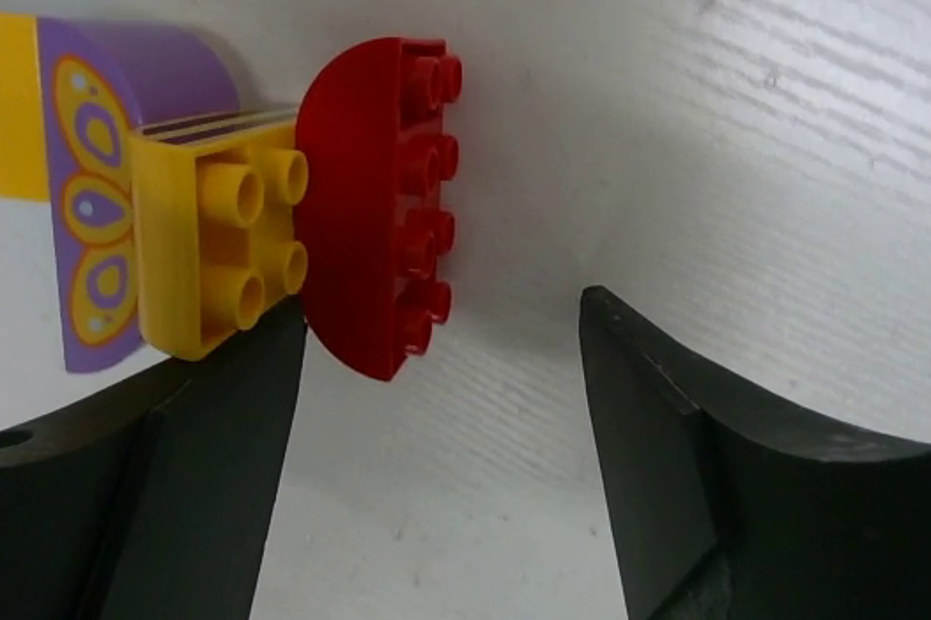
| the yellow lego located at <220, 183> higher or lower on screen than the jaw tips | higher |
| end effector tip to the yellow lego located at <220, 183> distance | 6.1 cm |
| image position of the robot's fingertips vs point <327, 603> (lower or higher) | higher |
